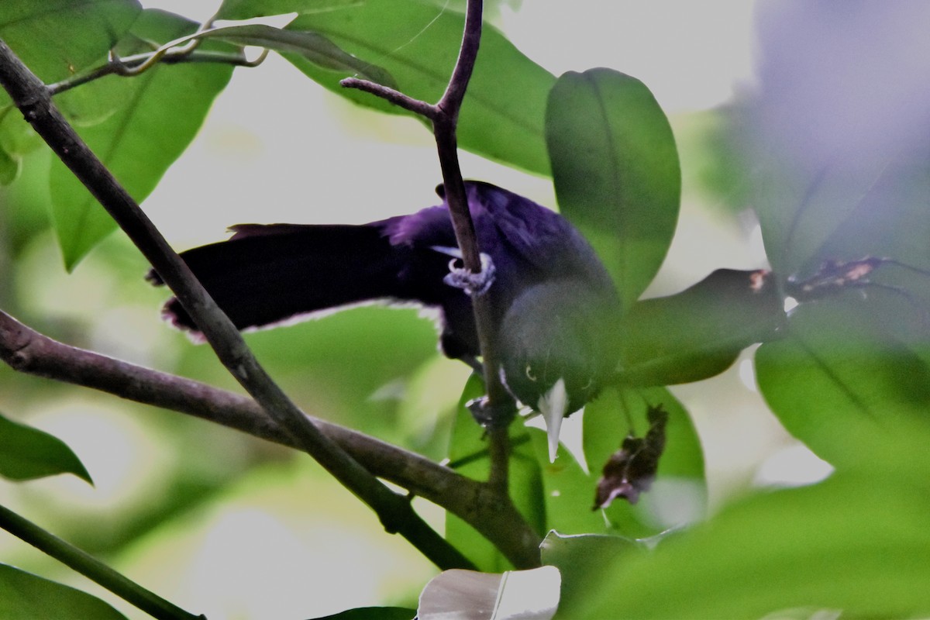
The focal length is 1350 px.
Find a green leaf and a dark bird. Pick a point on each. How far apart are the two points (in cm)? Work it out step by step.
Green leaf: at (136, 133), depth ≈ 57.5 cm
Dark bird: at (417, 266), depth ≈ 79.5 cm
Gap across the image ≈ 12.2 cm
Depth gap = 79.5 - 57.5 = 22.0 cm
Straight-line distance = √(gap across the image² + depth gap²) = √(12.2² + 22.0²) = 25.2 cm
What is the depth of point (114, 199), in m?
0.440
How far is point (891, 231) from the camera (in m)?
0.523
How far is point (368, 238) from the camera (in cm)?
76.9
